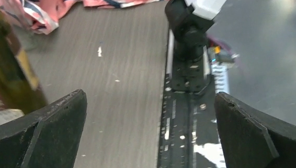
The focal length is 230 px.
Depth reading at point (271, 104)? 44.1 cm
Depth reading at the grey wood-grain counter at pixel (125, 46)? 52.5 cm
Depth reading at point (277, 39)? 52.5 cm
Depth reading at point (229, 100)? 12.2 cm
